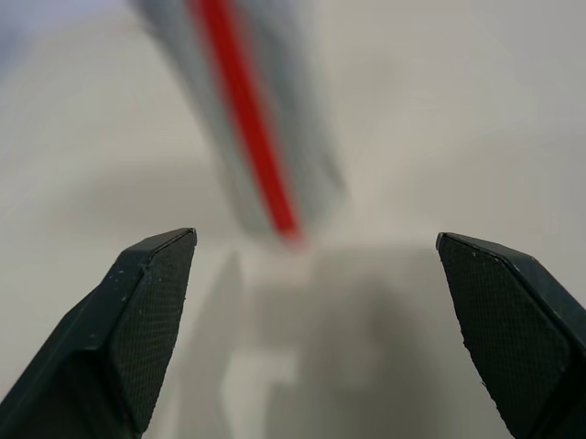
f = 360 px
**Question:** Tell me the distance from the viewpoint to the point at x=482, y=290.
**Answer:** 8.0 cm.

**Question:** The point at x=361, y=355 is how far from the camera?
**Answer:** 11.6 cm.

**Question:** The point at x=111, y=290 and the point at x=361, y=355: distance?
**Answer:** 8.1 cm.

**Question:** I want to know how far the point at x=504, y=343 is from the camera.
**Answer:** 7.2 cm.

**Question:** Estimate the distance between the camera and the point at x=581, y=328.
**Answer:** 5.8 cm.

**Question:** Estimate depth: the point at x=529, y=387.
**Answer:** 6.5 cm.

